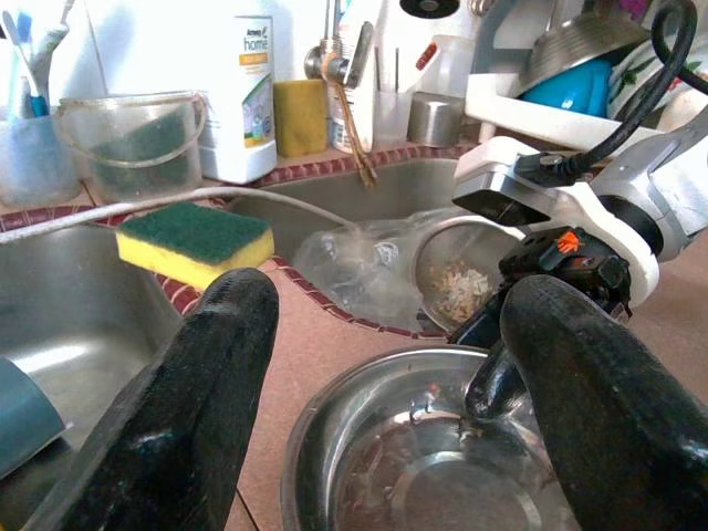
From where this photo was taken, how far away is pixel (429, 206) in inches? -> Approx. 26.9 inches
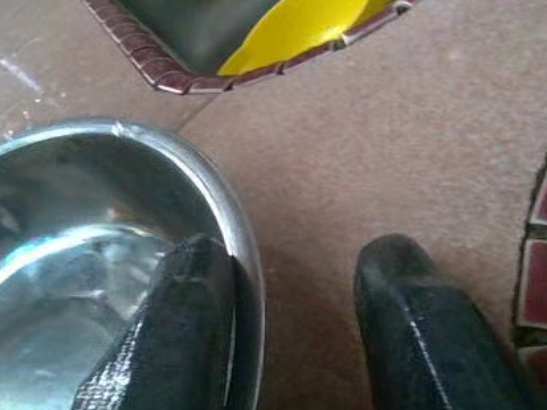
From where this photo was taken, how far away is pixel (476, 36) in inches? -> Approx. 5.2 inches
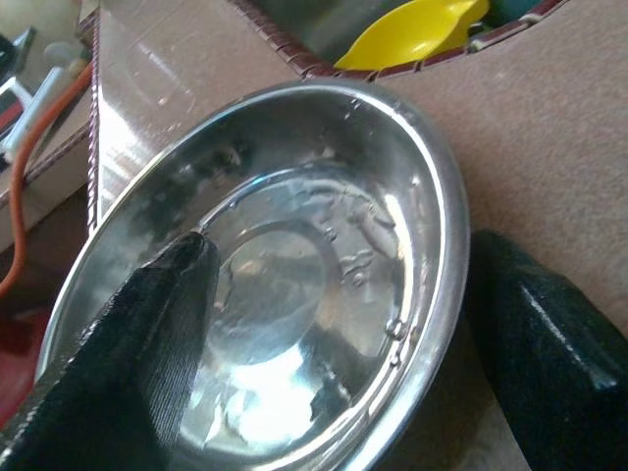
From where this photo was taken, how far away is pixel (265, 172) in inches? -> Approx. 6.3 inches
